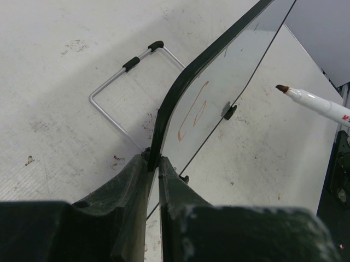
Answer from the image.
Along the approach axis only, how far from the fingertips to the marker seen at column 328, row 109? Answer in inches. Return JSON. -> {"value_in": 0.8}
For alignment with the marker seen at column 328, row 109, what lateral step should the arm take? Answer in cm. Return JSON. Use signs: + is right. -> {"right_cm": 10.7}
